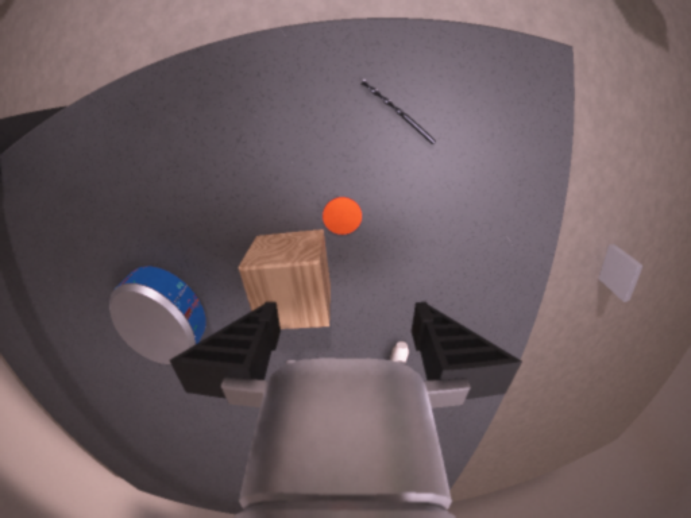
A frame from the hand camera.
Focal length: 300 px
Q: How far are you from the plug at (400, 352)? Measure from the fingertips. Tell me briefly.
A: Something like 11.6 centimeters.
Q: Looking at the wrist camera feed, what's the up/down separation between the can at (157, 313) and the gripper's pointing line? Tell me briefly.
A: 3.1 centimeters down in the wrist view.
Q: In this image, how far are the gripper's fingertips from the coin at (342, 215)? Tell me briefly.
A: Roughly 7.5 centimeters.
